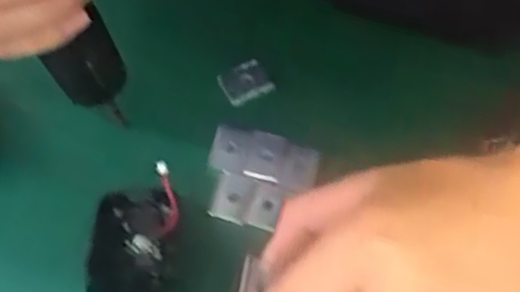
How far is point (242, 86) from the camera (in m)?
0.437
